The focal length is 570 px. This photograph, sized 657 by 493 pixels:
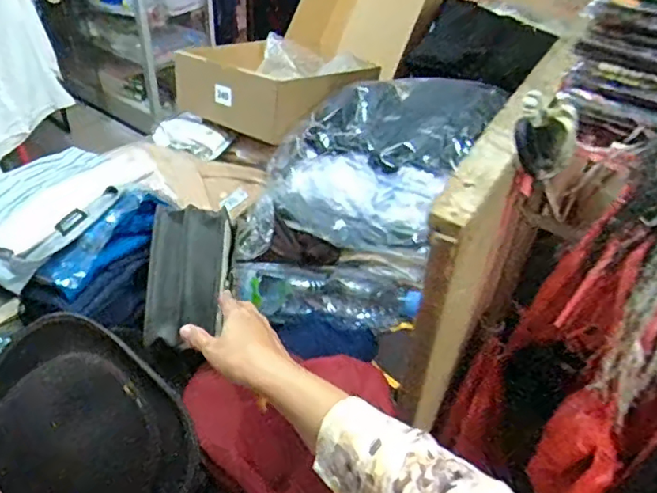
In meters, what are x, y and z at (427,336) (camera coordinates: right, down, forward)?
(0.095, 0.088, 0.566)

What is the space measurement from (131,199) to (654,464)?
684mm

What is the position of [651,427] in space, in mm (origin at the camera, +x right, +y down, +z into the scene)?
(339, 191, 631)

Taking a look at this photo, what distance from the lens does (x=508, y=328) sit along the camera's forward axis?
0.797 m

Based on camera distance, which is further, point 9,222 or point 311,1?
point 311,1

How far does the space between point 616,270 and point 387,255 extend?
0.278 meters

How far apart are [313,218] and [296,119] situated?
0.155 meters

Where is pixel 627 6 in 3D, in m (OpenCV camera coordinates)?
(0.282, -0.228, 0.569)

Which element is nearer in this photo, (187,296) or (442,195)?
(442,195)

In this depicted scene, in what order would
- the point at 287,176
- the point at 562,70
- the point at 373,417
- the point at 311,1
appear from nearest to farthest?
the point at 373,417, the point at 562,70, the point at 287,176, the point at 311,1

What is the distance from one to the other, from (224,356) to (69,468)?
230 millimetres

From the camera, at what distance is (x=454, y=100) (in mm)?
839

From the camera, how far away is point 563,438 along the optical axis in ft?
2.395

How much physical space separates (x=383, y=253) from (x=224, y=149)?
35.8cm

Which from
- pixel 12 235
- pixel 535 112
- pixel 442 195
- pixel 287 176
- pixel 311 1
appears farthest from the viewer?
pixel 311 1

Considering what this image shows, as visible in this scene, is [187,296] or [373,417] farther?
[187,296]

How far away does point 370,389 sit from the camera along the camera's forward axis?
2.036ft

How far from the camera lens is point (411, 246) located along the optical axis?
77.7 cm

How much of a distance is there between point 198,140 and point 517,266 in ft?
1.875

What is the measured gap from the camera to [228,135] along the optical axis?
3.222 ft

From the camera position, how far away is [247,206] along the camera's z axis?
0.871m

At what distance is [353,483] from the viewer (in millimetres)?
437

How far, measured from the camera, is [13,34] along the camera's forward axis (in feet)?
6.241
